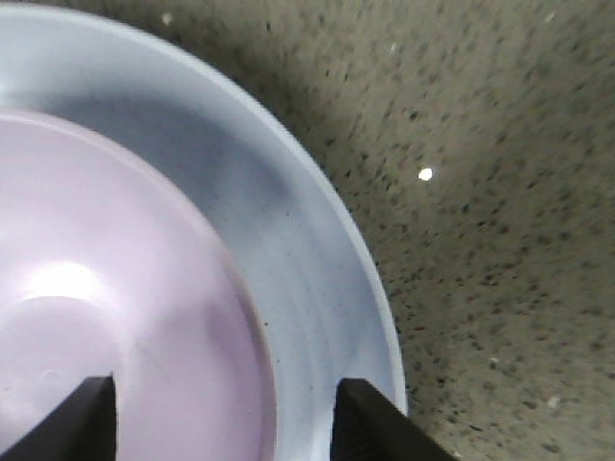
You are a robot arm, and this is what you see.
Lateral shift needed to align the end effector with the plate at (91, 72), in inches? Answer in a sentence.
Measured sideways from the fingers, the position of the plate at (91, 72) is 1.5 inches left.
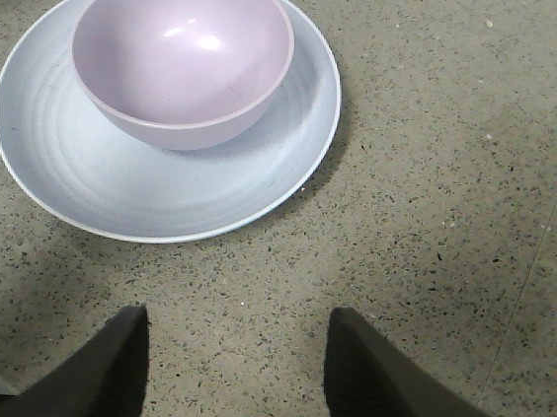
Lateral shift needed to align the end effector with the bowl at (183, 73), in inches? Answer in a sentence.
Measured sideways from the fingers, the position of the bowl at (183, 73) is 1.4 inches left.
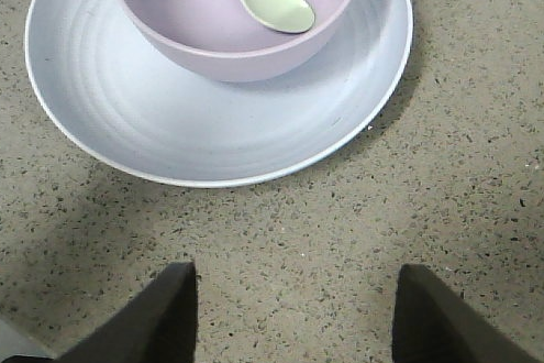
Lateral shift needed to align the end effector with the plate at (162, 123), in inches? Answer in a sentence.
Measured sideways from the fingers, the position of the plate at (162, 123) is 2.9 inches left.
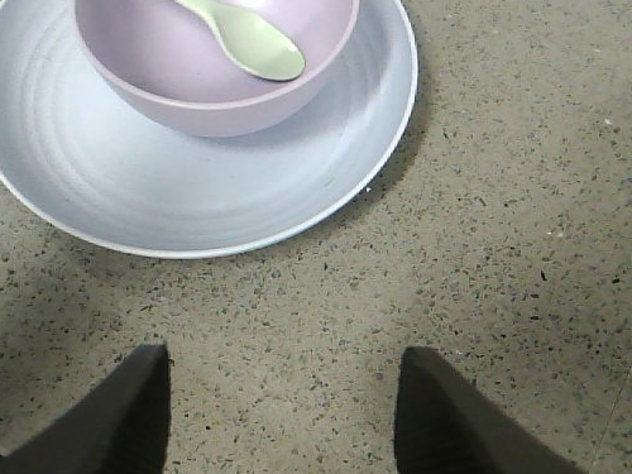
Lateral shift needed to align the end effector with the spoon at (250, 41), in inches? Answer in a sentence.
Measured sideways from the fingers, the position of the spoon at (250, 41) is 0.7 inches left.
